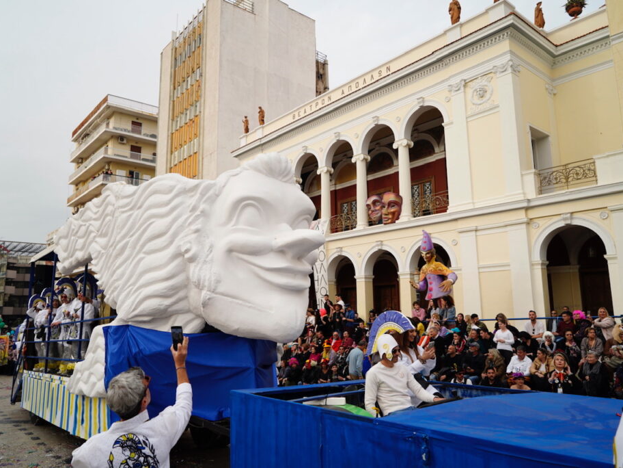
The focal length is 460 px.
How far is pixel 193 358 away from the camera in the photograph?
16.1 feet

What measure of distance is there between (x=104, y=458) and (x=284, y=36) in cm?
3128

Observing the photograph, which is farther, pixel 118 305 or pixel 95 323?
pixel 95 323

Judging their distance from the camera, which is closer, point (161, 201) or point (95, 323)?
point (161, 201)

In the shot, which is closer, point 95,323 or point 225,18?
point 95,323

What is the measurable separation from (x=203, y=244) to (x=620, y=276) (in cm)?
1106

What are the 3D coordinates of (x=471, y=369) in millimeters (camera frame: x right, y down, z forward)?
(2766, 2353, 8013)

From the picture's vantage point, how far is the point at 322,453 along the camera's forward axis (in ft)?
10.3

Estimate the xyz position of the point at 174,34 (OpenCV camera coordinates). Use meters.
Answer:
(-9.76, -14.18, 32.43)

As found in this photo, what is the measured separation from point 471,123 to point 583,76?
3966mm

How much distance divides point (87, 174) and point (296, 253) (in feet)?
129

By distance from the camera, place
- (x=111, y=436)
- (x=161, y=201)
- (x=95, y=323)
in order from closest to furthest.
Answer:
(x=111, y=436) < (x=161, y=201) < (x=95, y=323)

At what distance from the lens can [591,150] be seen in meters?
14.9

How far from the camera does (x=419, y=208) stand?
17.9 meters

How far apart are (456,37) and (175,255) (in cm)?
1363

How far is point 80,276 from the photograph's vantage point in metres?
8.65

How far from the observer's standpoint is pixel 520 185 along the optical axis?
524 inches

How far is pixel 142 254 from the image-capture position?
5474 mm

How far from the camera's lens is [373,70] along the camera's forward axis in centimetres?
1787

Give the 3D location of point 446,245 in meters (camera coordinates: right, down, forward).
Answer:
(4.31, 0.38, 14.77)

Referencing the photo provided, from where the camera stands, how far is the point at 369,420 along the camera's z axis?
287cm

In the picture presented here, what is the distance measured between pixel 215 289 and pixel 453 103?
41.5 feet

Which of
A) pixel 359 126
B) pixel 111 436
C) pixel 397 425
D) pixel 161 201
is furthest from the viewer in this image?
pixel 359 126
